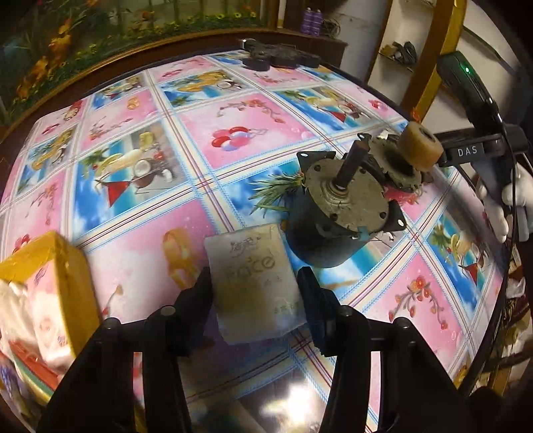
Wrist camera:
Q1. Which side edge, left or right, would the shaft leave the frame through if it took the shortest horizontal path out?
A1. Right.

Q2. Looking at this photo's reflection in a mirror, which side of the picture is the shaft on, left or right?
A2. Left.

